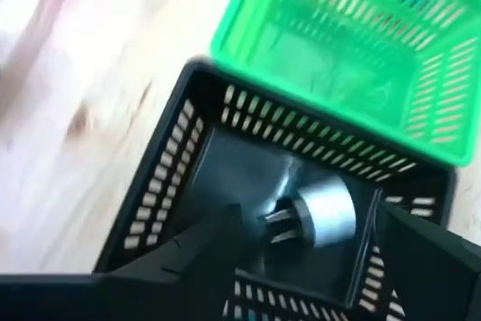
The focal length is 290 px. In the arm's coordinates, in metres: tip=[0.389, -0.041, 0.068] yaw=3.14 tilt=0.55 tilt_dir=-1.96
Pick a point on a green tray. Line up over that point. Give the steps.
Green tray: at (382, 61)
Spot straight below the gripper: (272, 212)
Error right in the image ≈ 0.086 m
Error up in the image ≈ 0.114 m
Image right, in the arm's axes = (cos(yaw), sin(yaw)) = (cos(3.14), sin(3.14)) = (-1.000, 0.002)
Image up, in the arm's axes = (-sin(yaw), cos(yaw)) = (-0.002, -1.000)
Move = error right × image right + error up × image up = 0.086 × (-1.000, 0.002) + 0.114 × (-0.002, -1.000) = (-0.086, -0.114) m
New position = tip + move = (0.389, -0.041) + (-0.086, -0.114) = (0.303, -0.155) m
Length of the move = √((-0.086)² + (-0.114)²) = 0.143 m
Already lined up (within 0.02 m)? 0.143 ≥ 0.02, so no
